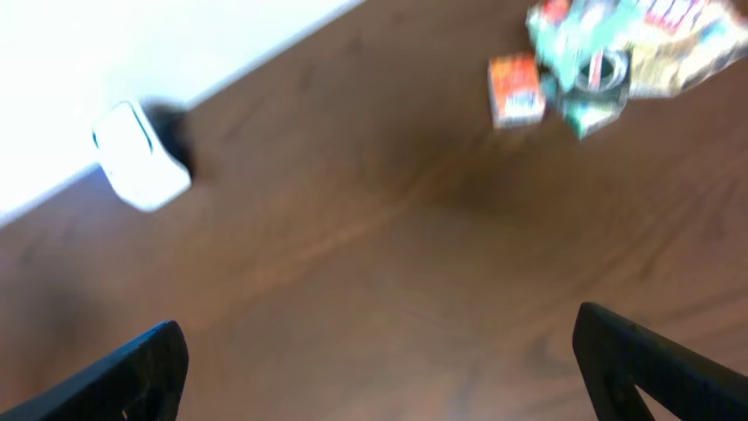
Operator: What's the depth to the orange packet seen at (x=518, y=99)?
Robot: 41.8 cm
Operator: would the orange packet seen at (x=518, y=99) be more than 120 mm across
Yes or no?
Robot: no
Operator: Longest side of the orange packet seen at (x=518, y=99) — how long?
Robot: 8.1 cm
